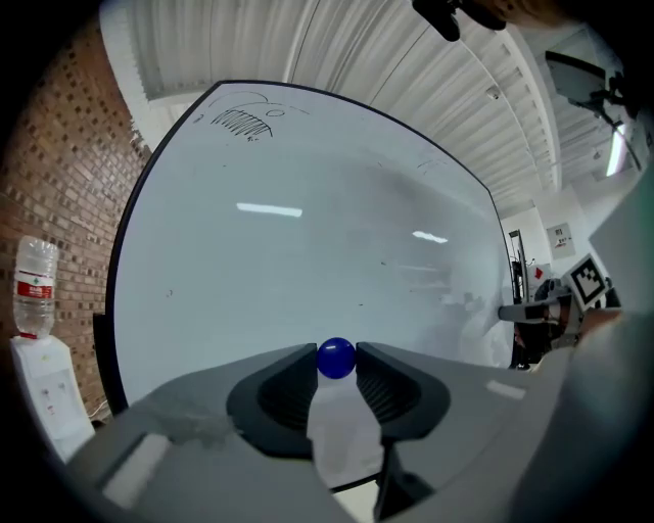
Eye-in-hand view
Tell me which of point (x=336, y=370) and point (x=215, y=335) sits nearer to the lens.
point (x=336, y=370)
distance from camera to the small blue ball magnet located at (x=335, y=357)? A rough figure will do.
96 millimeters
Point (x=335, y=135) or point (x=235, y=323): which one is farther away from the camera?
point (x=335, y=135)
